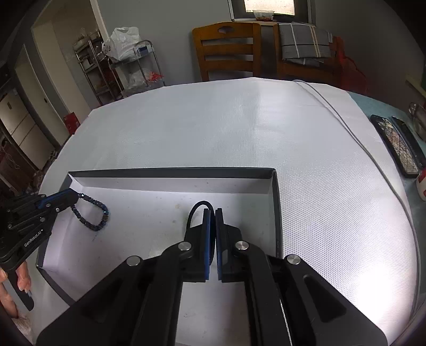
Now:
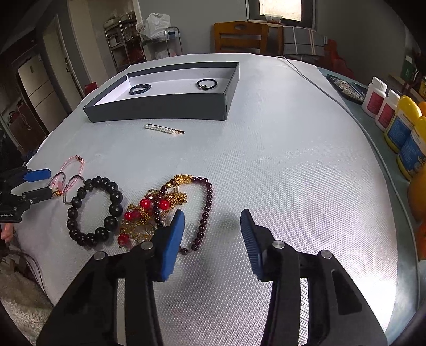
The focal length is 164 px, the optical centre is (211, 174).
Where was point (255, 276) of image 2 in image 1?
out of view
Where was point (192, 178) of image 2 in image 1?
out of view
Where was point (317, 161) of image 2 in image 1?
out of view
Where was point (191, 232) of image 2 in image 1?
out of view
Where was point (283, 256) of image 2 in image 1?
on the gripper
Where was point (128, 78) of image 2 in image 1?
[75, 177]
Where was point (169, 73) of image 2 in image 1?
[130, 182]
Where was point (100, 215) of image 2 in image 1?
out of view
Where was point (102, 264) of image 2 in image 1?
on the gripper
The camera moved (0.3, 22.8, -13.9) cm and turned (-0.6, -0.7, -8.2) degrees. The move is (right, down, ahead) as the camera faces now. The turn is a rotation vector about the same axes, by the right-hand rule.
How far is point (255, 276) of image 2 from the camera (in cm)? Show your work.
In image 1: out of view, so can't triangulate
Depth ≈ 10.1 cm
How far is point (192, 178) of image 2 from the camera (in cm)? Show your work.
In image 1: out of view, so can't triangulate
Depth ≈ 15.3 cm
